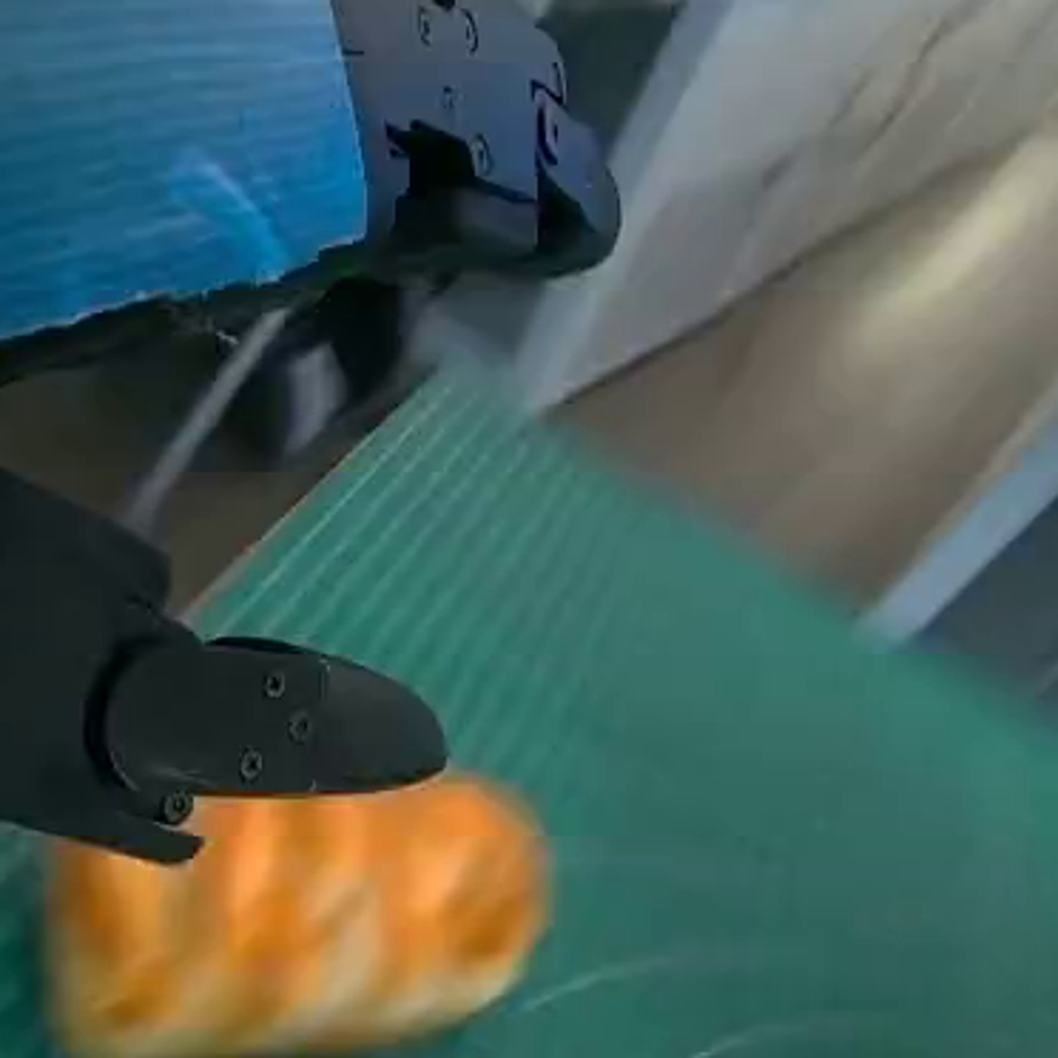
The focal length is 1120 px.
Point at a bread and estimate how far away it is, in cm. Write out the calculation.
Position in the image: (337, 920)
Edges: (48, 949), (543, 897)
Apparent size = √((543 − 48)² + (949 − 897)²) = 498 px
Real size ≈ 10.6 cm
Depth = focal length × real size ÷ apparent size = 1120 × 10.6 ÷ 498 = 23.8 cm
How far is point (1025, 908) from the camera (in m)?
0.362
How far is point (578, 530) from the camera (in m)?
0.416
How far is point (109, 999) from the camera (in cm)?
21.6
